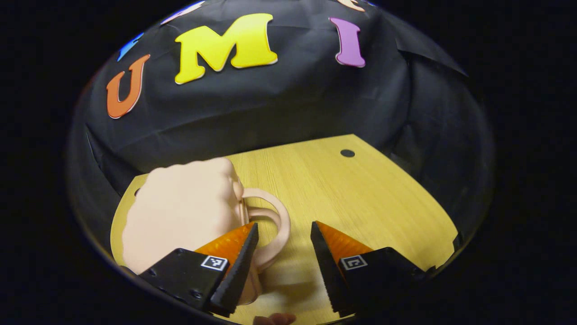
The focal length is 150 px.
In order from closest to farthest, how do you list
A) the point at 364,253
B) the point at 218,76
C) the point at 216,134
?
the point at 364,253
the point at 218,76
the point at 216,134

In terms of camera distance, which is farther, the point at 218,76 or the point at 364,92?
the point at 364,92

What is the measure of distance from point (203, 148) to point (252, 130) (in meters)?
0.192

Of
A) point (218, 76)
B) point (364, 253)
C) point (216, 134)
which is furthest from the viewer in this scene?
point (216, 134)

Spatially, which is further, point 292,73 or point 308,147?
point 308,147

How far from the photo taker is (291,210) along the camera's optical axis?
0.291 meters

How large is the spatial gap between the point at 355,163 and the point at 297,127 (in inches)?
9.86

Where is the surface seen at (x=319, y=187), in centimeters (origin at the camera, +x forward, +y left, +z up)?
(34.3, -7.9, -6.4)

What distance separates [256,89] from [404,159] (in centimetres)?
79.4

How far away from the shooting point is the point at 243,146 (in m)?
0.494

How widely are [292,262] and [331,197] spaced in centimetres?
18.3

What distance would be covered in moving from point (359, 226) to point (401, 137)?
687 mm

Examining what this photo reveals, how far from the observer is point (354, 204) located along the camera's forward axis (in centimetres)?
28.7

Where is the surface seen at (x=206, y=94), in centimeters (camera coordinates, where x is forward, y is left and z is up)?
(34.2, 25.2, 24.5)

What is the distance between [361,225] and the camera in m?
0.237

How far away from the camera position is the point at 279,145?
1.749 ft

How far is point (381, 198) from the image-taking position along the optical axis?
290 mm

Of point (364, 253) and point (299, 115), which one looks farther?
point (299, 115)

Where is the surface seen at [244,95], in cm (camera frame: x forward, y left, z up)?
(38.2, 13.4, 24.2)

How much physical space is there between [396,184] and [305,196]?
0.880 ft

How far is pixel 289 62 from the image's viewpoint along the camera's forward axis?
1.131ft

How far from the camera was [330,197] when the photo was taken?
31.3 cm

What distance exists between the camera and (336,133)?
1.854 feet
